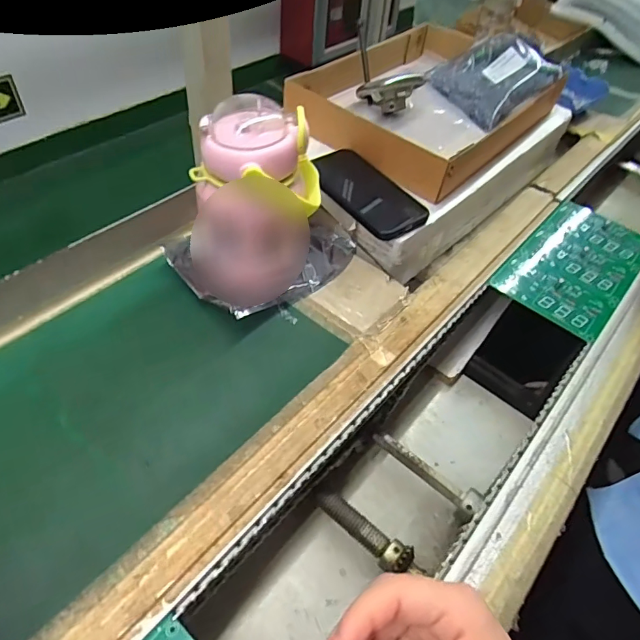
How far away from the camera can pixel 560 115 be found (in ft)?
2.371

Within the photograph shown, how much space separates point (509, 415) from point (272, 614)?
1.060 ft

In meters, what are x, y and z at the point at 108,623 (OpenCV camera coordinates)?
(-0.133, 0.191, 0.306)

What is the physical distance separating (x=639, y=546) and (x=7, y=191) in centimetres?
189.5

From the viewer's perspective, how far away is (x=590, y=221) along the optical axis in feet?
2.017

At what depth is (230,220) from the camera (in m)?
0.442

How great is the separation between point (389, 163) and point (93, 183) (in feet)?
4.827

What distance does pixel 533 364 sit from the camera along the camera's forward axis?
1.158 metres

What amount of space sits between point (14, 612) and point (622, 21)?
4.098 ft

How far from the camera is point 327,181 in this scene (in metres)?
0.592

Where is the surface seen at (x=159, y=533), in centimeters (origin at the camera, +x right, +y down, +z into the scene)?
(-11.3, 15.0, 34.0)

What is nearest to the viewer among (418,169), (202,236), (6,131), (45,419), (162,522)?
(162,522)

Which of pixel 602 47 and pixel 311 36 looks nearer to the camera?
pixel 602 47

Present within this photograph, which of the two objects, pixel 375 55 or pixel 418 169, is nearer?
pixel 418 169

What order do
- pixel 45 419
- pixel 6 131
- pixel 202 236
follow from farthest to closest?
pixel 6 131
pixel 202 236
pixel 45 419

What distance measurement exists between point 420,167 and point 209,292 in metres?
0.274

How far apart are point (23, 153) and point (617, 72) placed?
1.709 metres

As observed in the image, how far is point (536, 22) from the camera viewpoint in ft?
4.096

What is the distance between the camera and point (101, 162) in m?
1.691

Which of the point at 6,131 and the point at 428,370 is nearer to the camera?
the point at 428,370

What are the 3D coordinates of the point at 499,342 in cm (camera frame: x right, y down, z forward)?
(45.0, 5.6, 121.1)

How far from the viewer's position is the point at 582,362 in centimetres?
47.2

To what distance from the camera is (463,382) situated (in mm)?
578
